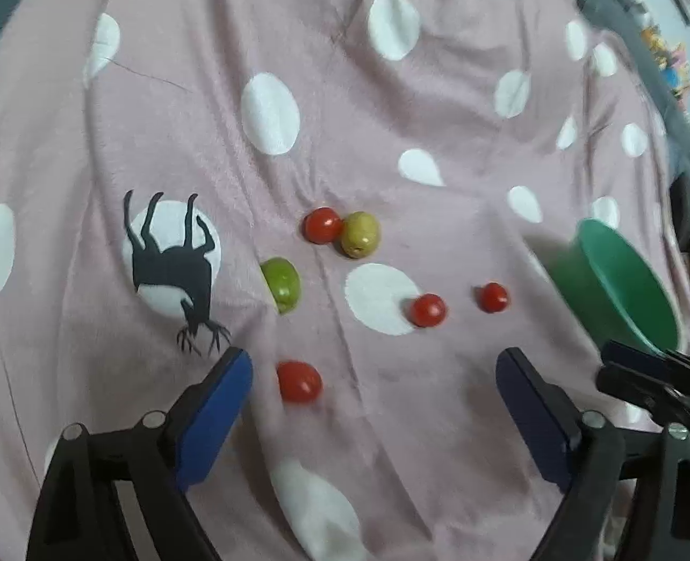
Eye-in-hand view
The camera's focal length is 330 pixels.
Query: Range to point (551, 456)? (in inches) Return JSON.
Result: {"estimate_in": 2.6}
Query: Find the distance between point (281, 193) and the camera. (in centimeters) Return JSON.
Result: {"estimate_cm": 27.4}
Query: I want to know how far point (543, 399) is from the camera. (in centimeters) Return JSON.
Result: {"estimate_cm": 7.6}
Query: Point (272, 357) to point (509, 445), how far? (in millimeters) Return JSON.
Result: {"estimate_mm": 172}
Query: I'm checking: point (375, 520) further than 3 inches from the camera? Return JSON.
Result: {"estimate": true}
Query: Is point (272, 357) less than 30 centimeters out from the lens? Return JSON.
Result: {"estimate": true}
